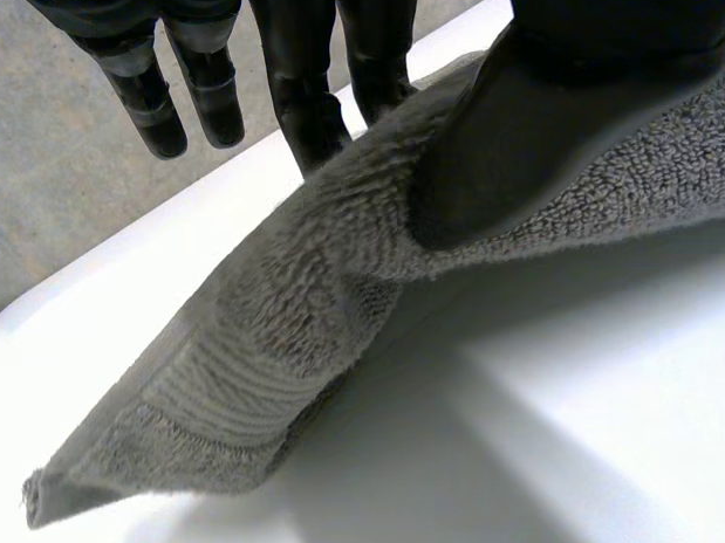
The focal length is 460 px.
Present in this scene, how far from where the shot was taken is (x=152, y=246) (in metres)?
0.534

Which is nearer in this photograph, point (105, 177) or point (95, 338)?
point (95, 338)

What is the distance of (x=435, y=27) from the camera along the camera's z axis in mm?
749

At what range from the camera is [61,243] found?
2.066 feet

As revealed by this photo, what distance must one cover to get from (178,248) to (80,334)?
4.91 inches

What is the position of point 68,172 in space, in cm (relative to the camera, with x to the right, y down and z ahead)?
(-38.9, -13.1, 60.4)

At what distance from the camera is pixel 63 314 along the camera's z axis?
48.7 centimetres

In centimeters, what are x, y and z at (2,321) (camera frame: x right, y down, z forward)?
(-45.4, 6.3, 57.2)

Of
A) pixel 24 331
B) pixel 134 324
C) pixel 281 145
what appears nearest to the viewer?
pixel 134 324

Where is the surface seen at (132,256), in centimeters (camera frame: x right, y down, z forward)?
(-26.9, -1.7, 53.6)

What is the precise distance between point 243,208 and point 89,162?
0.885ft

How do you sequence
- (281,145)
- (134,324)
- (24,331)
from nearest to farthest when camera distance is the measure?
(134,324) < (24,331) < (281,145)

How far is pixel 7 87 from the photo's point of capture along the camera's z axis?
21.51 inches

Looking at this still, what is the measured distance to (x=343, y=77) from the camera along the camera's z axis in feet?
2.346

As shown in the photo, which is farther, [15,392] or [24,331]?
[24,331]

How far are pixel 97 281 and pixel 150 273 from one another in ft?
0.335

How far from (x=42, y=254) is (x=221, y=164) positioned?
0.897 feet

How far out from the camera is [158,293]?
421 mm

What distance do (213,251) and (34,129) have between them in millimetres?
336

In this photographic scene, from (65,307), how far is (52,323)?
2.9 centimetres

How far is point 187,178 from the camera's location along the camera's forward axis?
0.669 meters

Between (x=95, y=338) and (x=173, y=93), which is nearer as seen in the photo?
(x=95, y=338)

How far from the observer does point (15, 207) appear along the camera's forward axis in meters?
0.592
